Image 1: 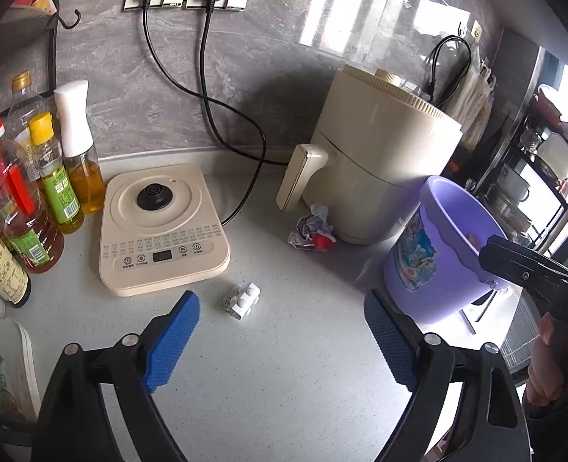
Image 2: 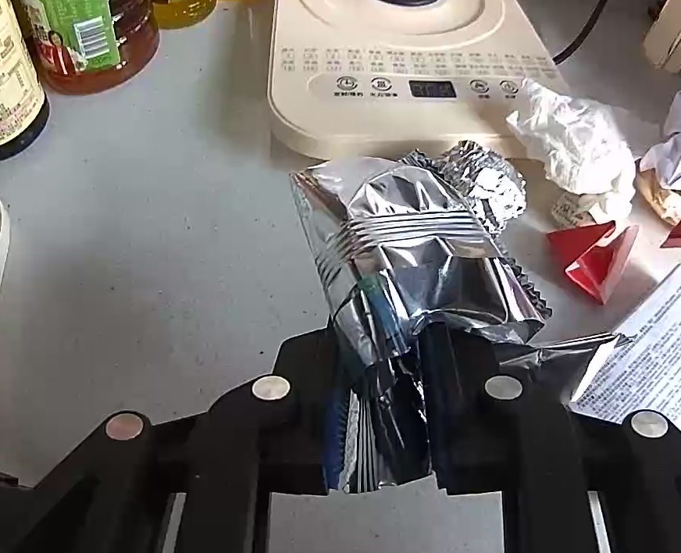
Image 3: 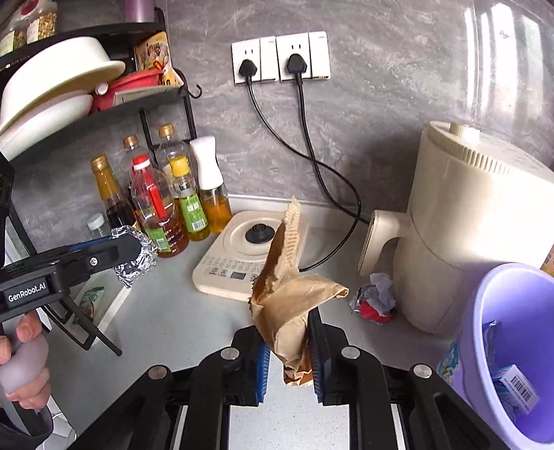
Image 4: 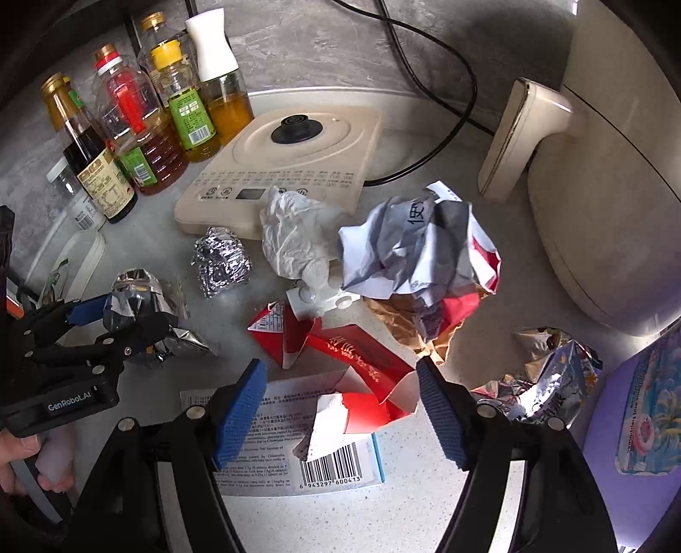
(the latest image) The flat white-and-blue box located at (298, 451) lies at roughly 10.8 cm from the camera.
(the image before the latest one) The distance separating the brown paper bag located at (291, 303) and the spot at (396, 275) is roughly 29.6 cm.
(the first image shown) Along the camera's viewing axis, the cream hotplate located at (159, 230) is 27.3 cm out.
